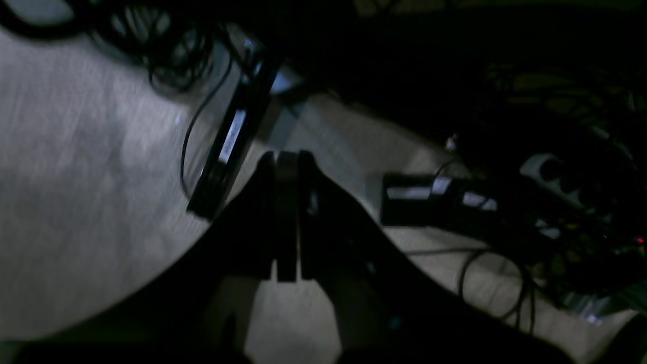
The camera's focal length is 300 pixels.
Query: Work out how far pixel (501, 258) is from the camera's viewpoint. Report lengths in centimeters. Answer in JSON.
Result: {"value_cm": 68.1}
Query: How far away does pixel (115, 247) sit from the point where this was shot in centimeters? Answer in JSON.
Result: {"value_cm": 55.2}
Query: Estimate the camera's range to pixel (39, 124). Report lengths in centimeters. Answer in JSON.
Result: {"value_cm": 50.2}
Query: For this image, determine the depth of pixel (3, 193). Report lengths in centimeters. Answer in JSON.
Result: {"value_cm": 51.8}
